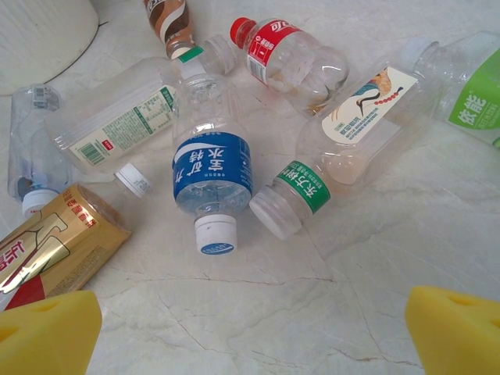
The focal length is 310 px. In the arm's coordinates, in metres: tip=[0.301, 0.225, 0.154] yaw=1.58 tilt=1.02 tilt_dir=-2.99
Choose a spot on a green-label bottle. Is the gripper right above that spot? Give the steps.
Green-label bottle: at (473, 98)
Going straight down, the gripper lands at: (298, 343)
Offset right in the image ≈ 0.145 m
Offset up in the image ≈ 0.152 m
Image right, in the arm's axes = (cos(yaw), sin(yaw)) = (cos(1.58), sin(1.58)) = (-0.009, 1.000)
Image up, in the arm's axes = (-sin(yaw), cos(yaw)) = (-1.000, -0.009)
Move = offset right × image right + offset up × image up = 0.145 × (-0.009, 1.000) + 0.152 × (-1.000, -0.009) = (-0.153, 0.144) m
New position = tip + move = (0.301, 0.225) + (-0.153, 0.144) = (0.148, 0.369) m
Length of the move = √((-0.153)² + 0.144²) = 0.210 m
Lined up (within 0.02 m)? 0.210 ≥ 0.02, so no
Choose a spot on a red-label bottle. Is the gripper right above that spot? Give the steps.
Red-label bottle: at (293, 58)
Going straight down, the gripper lands at: (298, 343)
Offset right in the image ≈ 0.023 m
Offset up in the image ≈ 0.219 m
Image right, in the arm's axes = (cos(yaw), sin(yaw)) = (cos(1.58), sin(1.58)) = (-0.009, 1.000)
Image up, in the arm's axes = (-sin(yaw), cos(yaw)) = (-1.000, -0.009)
Move = offset right × image right + offset up × image up = 0.023 × (-0.009, 1.000) + 0.219 × (-1.000, -0.009) = (-0.219, 0.021) m
New position = tip + move = (0.301, 0.225) + (-0.219, 0.021) = (0.082, 0.246) m
Length of the move = √((-0.219)² + 0.021²) = 0.220 m
Lined up (within 0.02 m)? 0.220 ≥ 0.02, so no
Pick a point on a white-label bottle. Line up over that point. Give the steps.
White-label bottle: at (117, 125)
Going straight down, the gripper lands at: (298, 343)
Offset right in the image ≈ -0.150 m
Offset up in the image ≈ 0.188 m
Image right, in the arm's axes = (cos(yaw), sin(yaw)) = (cos(1.58), sin(1.58)) = (-0.009, 1.000)
Image up, in the arm's axes = (-sin(yaw), cos(yaw)) = (-1.000, -0.009)
Move = offset right × image right + offset up × image up = -0.150 × (-0.009, 1.000) + 0.188 × (-1.000, -0.009) = (-0.187, -0.152) m
New position = tip + move = (0.301, 0.225) + (-0.187, -0.152) = (0.114, 0.073) m
Length of the move = √((-0.187)² + (-0.152)²) = 0.241 m
Lined up before the move (within 0.02 m)? 0.241 ≥ 0.02, so no
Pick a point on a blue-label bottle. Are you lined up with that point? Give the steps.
Blue-label bottle: at (211, 176)
Going straight down, the gripper lands at: (298, 343)
Offset right in the image ≈ -0.047 m
Offset up in the image ≈ 0.105 m
Image right, in the arm's axes = (cos(yaw), sin(yaw)) = (cos(1.58), sin(1.58)) = (-0.009, 1.000)
Image up, in the arm's axes = (-sin(yaw), cos(yaw)) = (-1.000, -0.009)
Move = offset right × image right + offset up × image up = -0.047 × (-0.009, 1.000) + 0.105 × (-1.000, -0.009) = (-0.105, -0.048) m
New position = tip + move = (0.301, 0.225) + (-0.105, -0.048) = (0.196, 0.177) m
Length of the move = √((-0.105)² + (-0.048)²) = 0.115 m
Lined up (within 0.02 m)? 0.115 ≥ 0.02, so no
